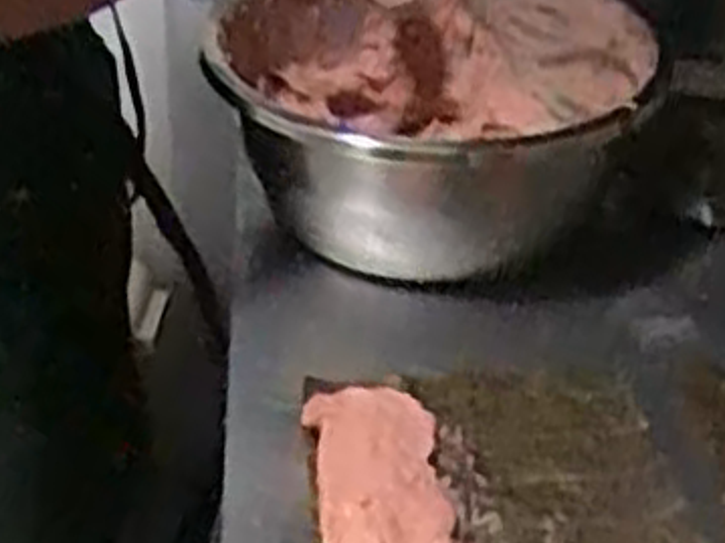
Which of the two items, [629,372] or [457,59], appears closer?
[629,372]

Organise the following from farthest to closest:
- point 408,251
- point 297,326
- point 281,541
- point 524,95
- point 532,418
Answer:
point 524,95
point 297,326
point 408,251
point 532,418
point 281,541

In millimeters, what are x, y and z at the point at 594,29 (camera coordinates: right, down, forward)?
(155, -162, 896)

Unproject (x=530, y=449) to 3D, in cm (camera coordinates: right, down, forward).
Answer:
(9.0, 9.6, 71.8)

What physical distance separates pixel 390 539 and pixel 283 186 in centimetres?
28.1

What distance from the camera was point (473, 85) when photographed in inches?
41.22

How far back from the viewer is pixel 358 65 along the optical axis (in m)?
1.008

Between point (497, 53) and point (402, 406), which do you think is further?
point (497, 53)

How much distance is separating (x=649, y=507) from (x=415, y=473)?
0.120 meters

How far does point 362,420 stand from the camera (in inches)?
27.87

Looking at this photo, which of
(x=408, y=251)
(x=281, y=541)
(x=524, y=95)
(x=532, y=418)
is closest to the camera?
(x=281, y=541)

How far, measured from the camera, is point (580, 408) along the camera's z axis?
2.386ft

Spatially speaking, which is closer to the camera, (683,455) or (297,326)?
(683,455)

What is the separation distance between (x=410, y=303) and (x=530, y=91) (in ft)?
0.828

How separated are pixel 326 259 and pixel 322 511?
0.773ft

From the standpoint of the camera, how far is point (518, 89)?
100.6 centimetres

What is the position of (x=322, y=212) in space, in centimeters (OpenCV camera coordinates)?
(-2.5, -3.6, 82.6)

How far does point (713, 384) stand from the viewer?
0.766 meters

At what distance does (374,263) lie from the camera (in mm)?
828

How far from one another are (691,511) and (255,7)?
0.464 m

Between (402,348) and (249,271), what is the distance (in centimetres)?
16.9

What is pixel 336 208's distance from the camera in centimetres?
81.1

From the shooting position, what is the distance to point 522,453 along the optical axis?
28.31 inches
